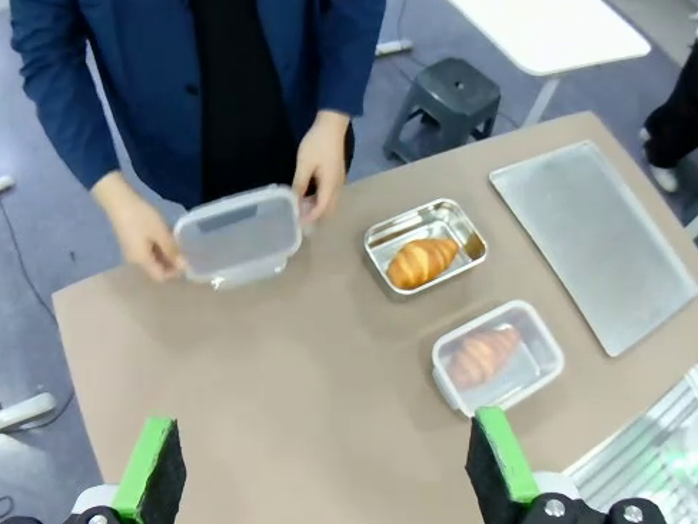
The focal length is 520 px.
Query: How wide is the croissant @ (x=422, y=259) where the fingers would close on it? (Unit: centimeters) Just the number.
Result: 6.5
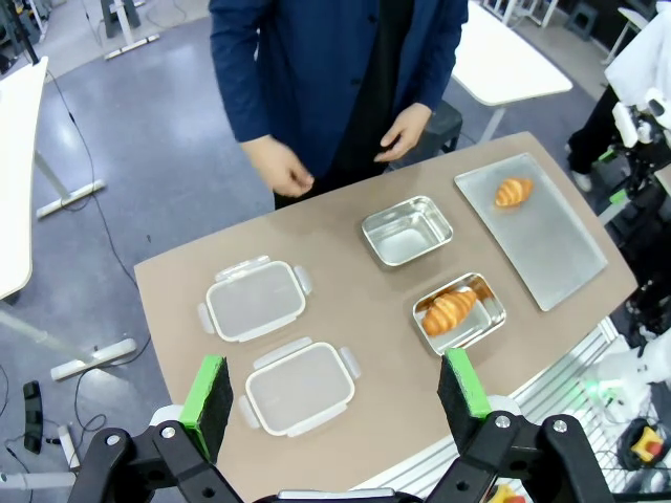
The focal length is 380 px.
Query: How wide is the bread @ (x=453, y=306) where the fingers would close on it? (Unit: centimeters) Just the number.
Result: 6.6
